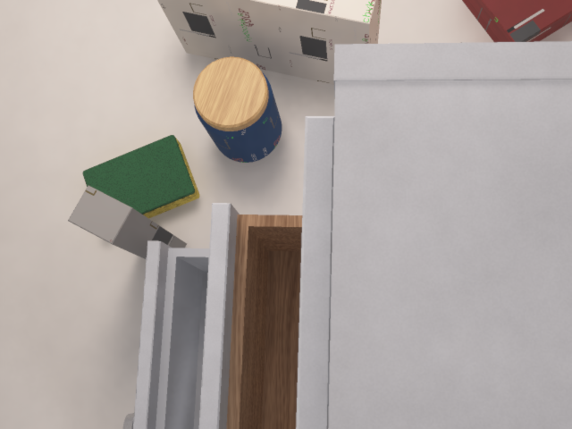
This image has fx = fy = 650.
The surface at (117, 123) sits 77.8 centimeters from the camera.
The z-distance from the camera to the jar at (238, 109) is 64.0 centimeters.
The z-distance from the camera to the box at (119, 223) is 55.1 centimeters.
